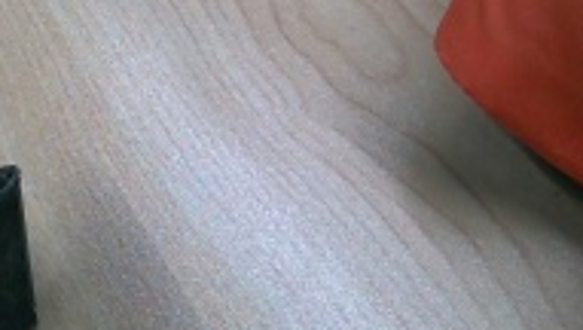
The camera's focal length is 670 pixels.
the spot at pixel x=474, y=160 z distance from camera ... 11 centimeters
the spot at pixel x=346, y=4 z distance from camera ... 12 centimeters
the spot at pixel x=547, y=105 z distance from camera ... 9 centimeters
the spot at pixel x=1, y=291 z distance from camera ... 8 centimeters
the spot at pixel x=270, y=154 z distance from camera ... 11 centimeters
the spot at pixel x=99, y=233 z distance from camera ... 10 centimeters
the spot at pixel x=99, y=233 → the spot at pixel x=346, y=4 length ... 6 centimeters
